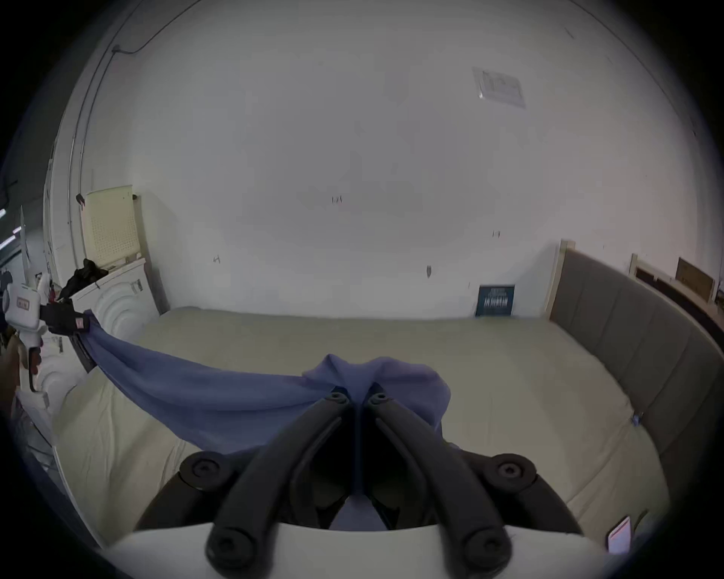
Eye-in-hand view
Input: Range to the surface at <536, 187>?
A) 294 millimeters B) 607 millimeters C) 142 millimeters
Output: B
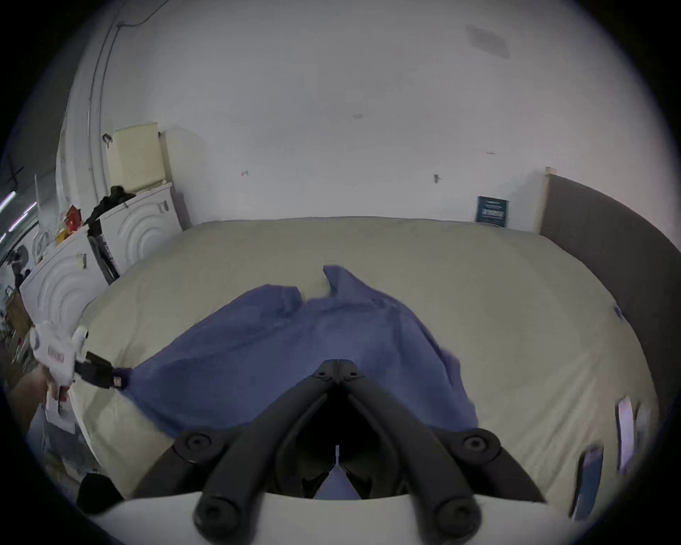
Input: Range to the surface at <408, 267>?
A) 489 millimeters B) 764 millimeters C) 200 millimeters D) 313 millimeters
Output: A
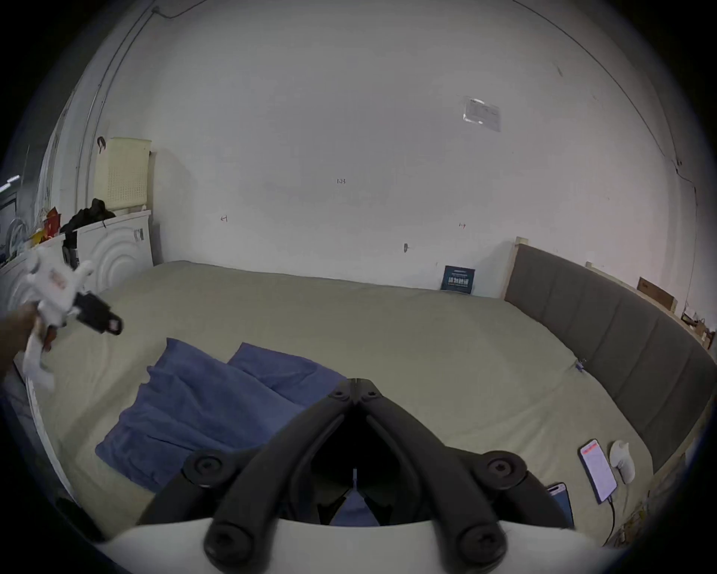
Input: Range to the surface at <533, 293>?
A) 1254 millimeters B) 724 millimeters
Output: B
